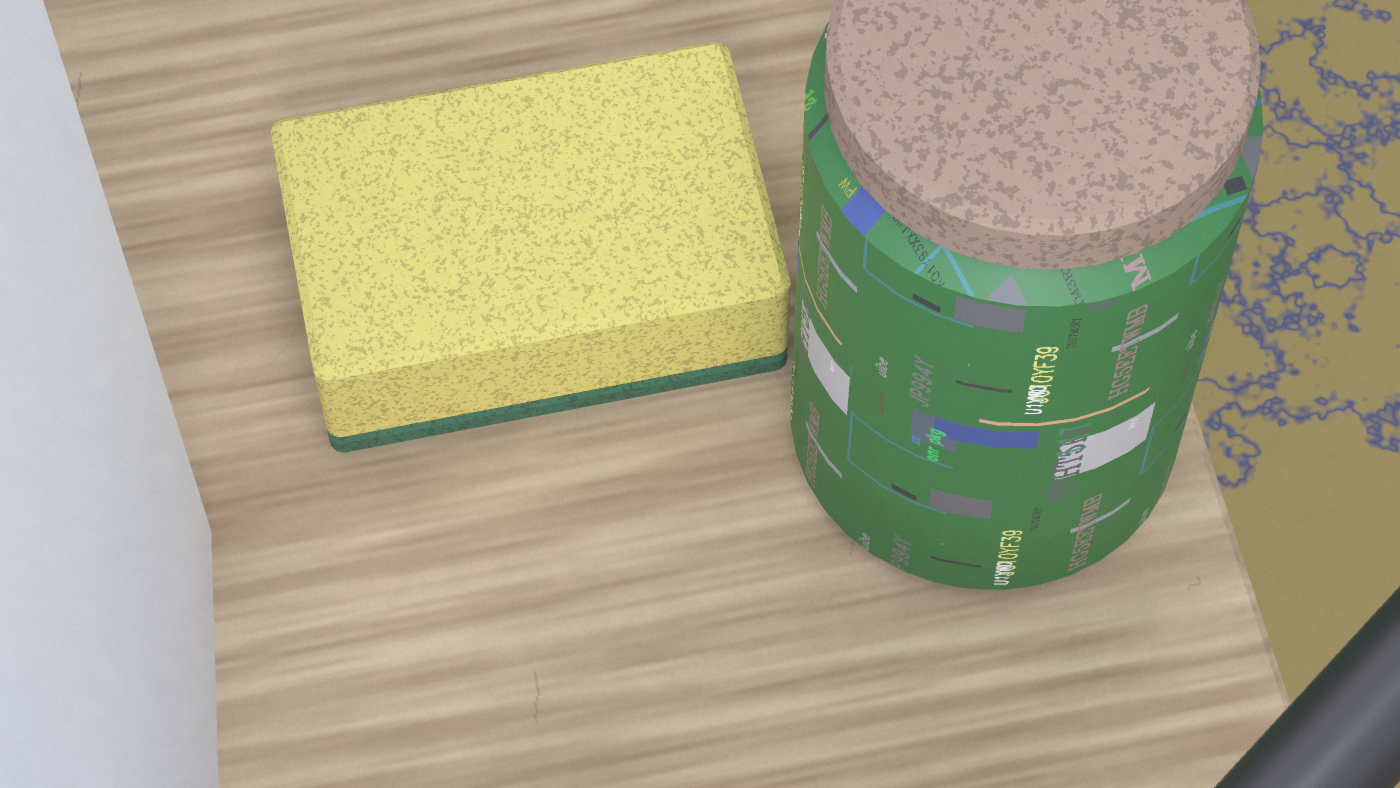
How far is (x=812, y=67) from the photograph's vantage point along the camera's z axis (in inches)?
22.20

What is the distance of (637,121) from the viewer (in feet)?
2.173

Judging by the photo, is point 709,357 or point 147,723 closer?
point 147,723

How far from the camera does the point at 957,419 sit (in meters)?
0.581

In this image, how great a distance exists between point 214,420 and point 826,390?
0.460 ft

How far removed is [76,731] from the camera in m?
0.460

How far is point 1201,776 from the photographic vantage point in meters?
0.629

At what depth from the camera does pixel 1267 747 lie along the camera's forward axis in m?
0.526

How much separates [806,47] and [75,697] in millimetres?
303

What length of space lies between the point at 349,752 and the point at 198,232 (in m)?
0.128

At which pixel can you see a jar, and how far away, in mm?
(1013,269), 539 mm

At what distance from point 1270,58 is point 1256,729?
3.353 feet

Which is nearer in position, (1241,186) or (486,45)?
(1241,186)

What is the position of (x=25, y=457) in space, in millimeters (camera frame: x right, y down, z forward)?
(-93, 9, 437)

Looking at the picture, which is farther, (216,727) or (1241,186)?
(216,727)

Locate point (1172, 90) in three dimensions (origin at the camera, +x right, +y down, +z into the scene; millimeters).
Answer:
(81, -52, 538)

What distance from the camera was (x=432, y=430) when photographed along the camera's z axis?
663 mm

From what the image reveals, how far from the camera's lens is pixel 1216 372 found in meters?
1.524
